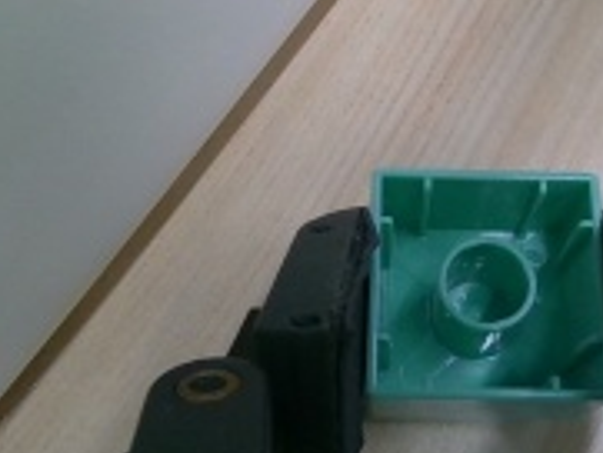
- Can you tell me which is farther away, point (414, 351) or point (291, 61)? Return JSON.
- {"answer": "point (291, 61)"}
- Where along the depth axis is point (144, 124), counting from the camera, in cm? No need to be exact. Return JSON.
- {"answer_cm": 13}
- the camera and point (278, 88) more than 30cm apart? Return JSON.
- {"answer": false}
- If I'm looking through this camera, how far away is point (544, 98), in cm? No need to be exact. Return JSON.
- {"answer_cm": 13}
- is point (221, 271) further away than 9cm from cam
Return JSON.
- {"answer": true}
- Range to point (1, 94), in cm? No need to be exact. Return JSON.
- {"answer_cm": 13}
